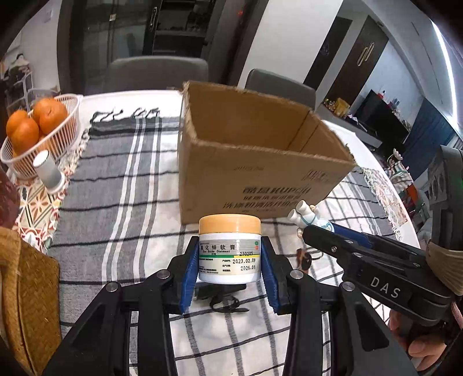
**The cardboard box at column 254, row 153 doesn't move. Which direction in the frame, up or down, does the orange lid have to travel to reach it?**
up

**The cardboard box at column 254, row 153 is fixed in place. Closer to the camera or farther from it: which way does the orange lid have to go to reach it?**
farther

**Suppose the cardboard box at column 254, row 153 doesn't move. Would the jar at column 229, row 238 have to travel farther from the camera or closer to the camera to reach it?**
farther

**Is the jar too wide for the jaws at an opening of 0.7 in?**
yes

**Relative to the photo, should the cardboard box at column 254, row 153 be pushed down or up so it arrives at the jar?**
down

